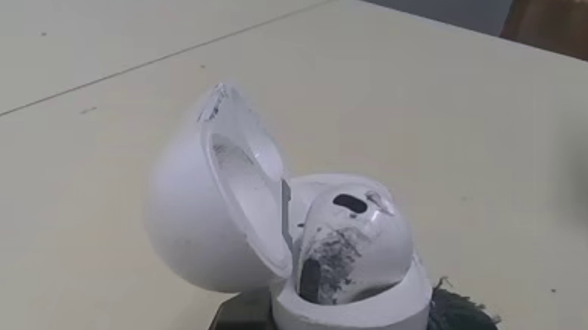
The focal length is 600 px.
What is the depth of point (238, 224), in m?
0.07
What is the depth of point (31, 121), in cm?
28.2
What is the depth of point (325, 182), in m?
0.08
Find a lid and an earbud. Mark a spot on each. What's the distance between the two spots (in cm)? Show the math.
Lid: at (218, 189), depth ≈ 6.9 cm
Earbud: at (356, 250), depth ≈ 7.1 cm
Gap in the image plane ≈ 1.8 cm
Depth gap = 7.1 − 6.9 = 0.2 cm
Total distance = √(gap in the image plane² + depth gap²) = √(1.8² + 0.2²) = 1.8 cm
